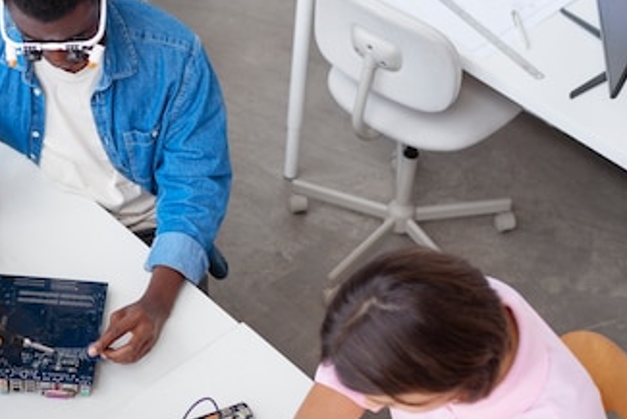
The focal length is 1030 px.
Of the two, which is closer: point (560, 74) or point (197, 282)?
point (197, 282)

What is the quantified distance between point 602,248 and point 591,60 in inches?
30.7

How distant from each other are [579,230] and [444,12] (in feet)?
2.95

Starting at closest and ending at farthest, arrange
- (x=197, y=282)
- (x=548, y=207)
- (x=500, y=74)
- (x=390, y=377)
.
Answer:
(x=390, y=377), (x=197, y=282), (x=500, y=74), (x=548, y=207)

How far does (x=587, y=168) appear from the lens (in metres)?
3.23

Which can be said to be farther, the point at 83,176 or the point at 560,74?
the point at 560,74

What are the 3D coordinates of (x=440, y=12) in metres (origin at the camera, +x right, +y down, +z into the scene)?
(0.30, -0.46, 2.49)

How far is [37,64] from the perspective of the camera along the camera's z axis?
1.71 m

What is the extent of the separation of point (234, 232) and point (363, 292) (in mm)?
1724

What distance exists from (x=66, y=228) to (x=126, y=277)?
0.53 ft

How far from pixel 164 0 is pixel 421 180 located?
123cm

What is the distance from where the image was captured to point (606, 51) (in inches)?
89.9

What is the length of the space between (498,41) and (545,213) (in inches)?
32.3

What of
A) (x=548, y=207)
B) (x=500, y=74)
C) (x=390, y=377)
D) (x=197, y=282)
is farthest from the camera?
(x=548, y=207)

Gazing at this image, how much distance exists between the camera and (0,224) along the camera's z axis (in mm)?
1816

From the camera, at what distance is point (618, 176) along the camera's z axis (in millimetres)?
3219

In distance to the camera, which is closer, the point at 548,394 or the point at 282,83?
the point at 548,394

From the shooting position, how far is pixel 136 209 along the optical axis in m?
1.98

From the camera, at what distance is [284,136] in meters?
3.25

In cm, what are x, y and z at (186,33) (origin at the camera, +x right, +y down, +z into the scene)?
(-22, -30, 176)

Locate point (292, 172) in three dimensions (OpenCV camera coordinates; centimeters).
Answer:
(-6, -11, 309)

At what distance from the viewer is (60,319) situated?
1.65 metres

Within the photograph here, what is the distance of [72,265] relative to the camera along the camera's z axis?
1.76 m
